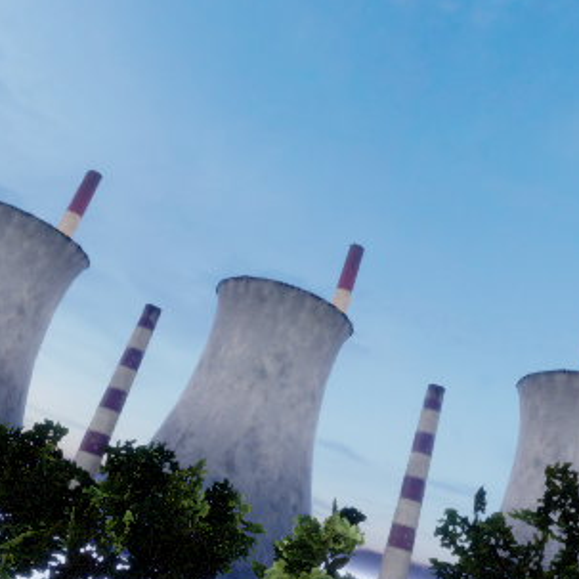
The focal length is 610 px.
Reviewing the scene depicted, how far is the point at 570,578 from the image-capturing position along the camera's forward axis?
1873 cm

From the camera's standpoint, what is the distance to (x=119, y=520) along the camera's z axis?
18171mm

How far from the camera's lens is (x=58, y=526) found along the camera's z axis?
1669 cm

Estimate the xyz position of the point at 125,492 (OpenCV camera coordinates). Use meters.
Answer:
(-4.87, 6.26, 18.58)

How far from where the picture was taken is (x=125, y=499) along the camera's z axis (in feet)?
59.3

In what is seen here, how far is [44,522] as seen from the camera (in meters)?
17.4

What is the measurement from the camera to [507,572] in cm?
1839

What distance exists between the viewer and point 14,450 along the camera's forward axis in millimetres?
18211

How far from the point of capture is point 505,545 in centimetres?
1687

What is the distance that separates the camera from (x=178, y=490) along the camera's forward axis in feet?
59.7
